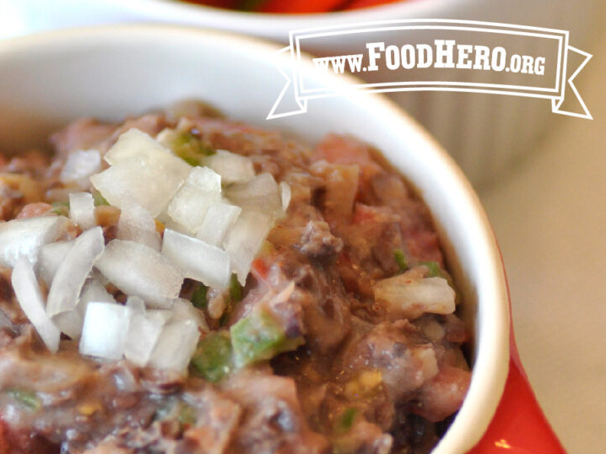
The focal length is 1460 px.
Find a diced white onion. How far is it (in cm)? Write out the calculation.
Pixel: (140, 173)
Edges: (91, 176), (187, 175)
Size in the image = √((187 − 91)² + (176 − 175)²) = 96 px
True size ≈ 1.4 cm
Distance from the camera = focal length × true size ÷ size in the image = 1460 × 1.4 ÷ 96 = 21.3 cm
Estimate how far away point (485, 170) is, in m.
0.259
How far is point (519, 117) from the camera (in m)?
0.249
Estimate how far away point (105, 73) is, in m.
0.234
